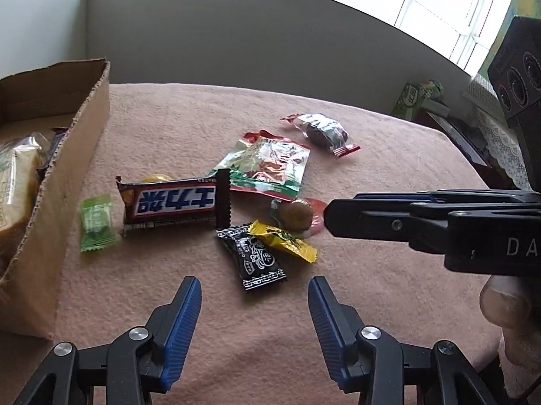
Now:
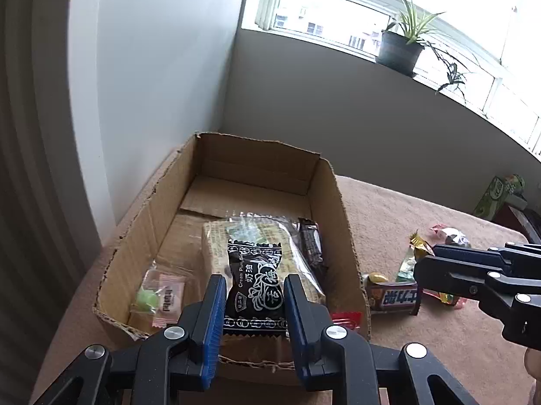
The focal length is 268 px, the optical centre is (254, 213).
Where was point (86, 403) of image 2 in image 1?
on the gripper
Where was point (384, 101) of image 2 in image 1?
[256, 12]
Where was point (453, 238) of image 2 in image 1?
[316, 125]
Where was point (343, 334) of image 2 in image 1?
on the gripper
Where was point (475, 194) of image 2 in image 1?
[388, 104]
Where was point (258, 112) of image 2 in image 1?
[120, 51]
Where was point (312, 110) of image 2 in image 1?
[176, 36]
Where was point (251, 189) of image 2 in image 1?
[47, 119]
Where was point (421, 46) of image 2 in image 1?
out of view
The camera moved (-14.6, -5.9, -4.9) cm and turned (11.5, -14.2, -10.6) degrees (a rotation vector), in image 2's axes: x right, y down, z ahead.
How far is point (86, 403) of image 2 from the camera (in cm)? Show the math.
In image 1: it moves with the camera, so can't triangulate
Estimated depth: about 4.3 cm
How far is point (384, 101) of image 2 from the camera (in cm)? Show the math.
In image 1: (256, 12)
Lens distortion: too large to triangulate
Estimated depth: about 69.6 cm
